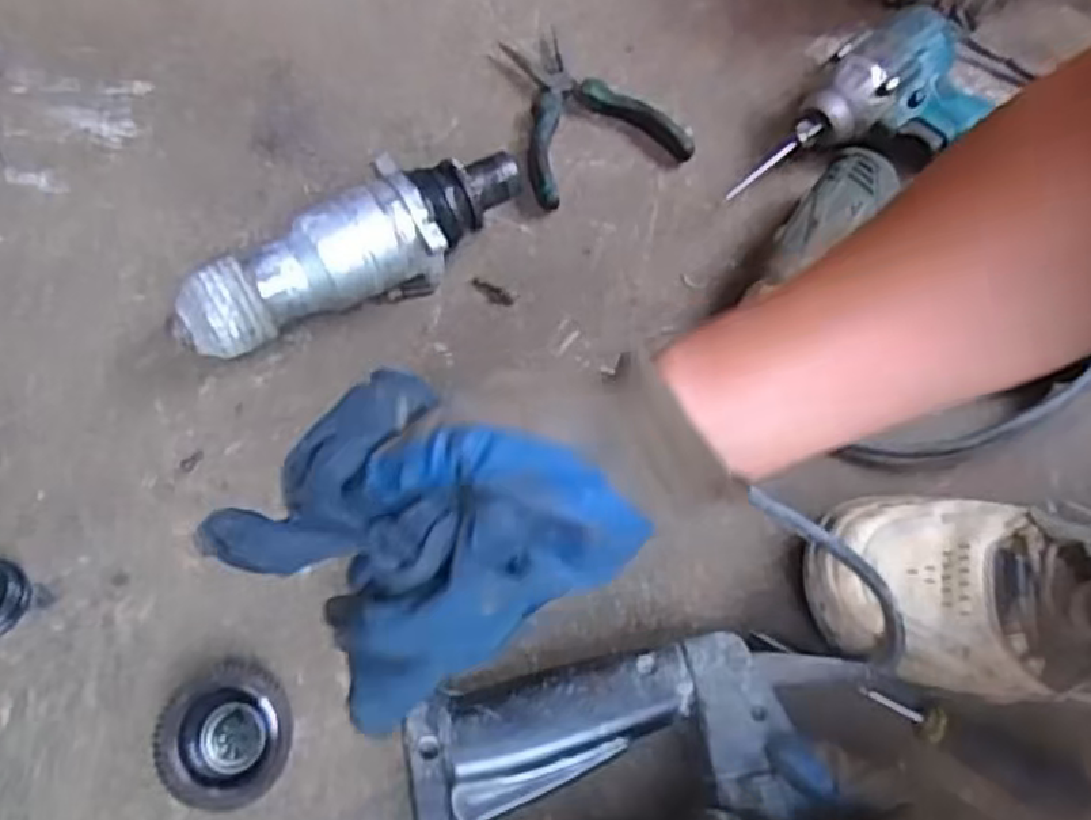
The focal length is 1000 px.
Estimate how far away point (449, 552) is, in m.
0.348
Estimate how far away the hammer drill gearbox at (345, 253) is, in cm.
60.3
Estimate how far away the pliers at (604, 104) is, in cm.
68.6
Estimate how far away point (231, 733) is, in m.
0.469
